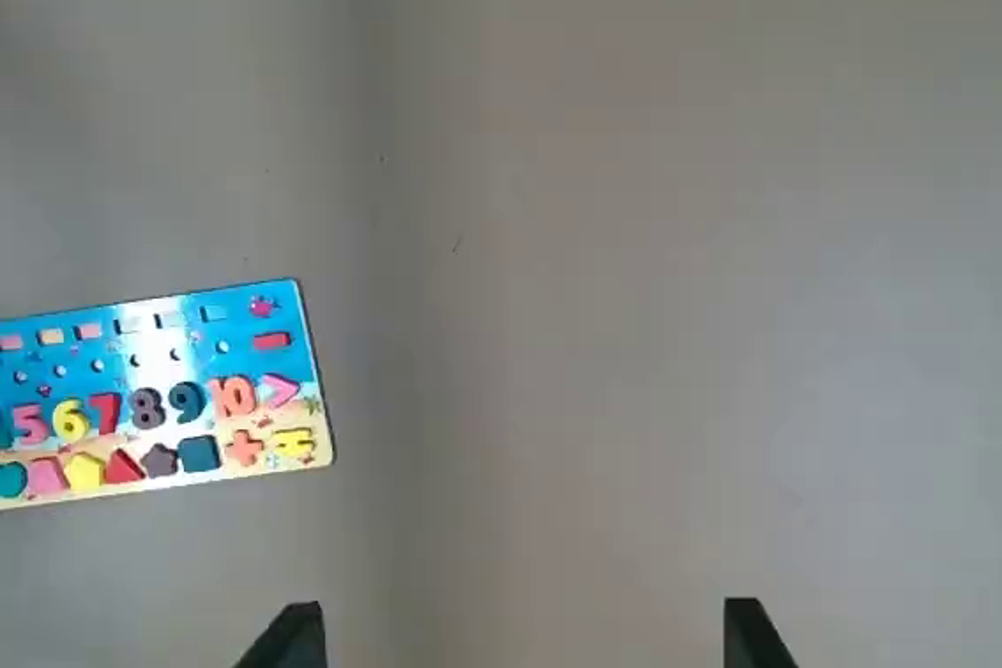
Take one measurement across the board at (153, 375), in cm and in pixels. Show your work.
Physical size ≈ 17.5 cm
Opposite edges: (144, 300), (168, 484)
Apparent size = √((168 − 144)² + (484 − 300)²) = 186 px
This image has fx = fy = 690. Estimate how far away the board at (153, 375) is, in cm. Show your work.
Distance = focal length × physical size ÷ apparent size = 690 × 17.5 ÷ 186 = 64.9 cm
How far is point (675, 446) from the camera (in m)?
0.649
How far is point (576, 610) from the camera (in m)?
0.677
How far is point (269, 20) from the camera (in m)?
0.583
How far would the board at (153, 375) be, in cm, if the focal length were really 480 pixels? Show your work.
Distance = focal length × physical size ÷ apparent size = 480 × 17.5 ÷ 186 = 45.2 cm
